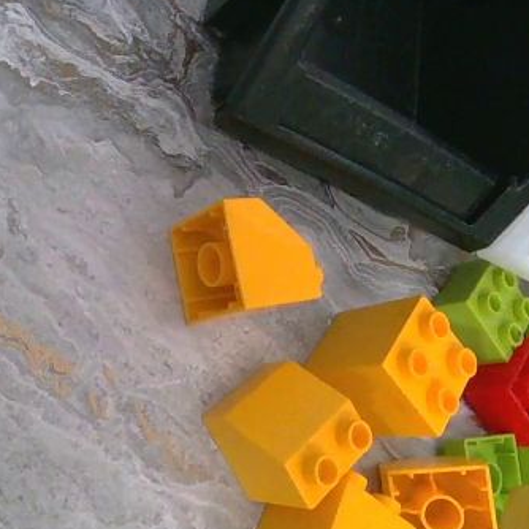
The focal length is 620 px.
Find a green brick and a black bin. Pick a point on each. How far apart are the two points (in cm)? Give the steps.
Green brick: at (483, 303), depth ≈ 23.8 cm
Black bin: at (420, 53), depth ≈ 27.9 cm
Gap across the image ≈ 11.2 cm
Depth gap = 27.9 − 23.8 = 4.1 cm
Straight-line distance = √(gap across the image² + depth gap²) = √(11.2² + 4.1²) = 11.9 cm
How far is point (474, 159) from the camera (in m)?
0.234
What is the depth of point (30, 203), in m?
0.177
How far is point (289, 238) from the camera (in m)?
0.181
